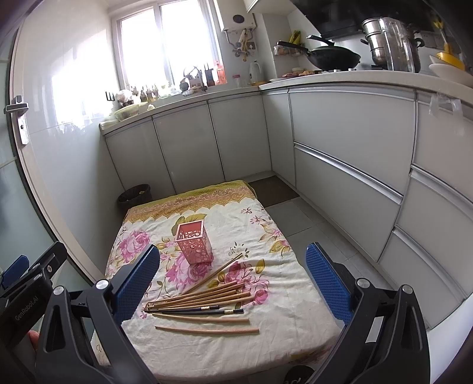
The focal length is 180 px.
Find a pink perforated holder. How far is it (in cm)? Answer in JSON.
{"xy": [192, 240], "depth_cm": 45.8}
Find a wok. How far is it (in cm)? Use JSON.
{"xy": [327, 58], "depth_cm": 65.2}
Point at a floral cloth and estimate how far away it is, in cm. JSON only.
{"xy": [294, 322], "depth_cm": 29.3}
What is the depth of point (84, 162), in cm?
77.9
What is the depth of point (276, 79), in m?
1.306
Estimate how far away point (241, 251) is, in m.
0.515
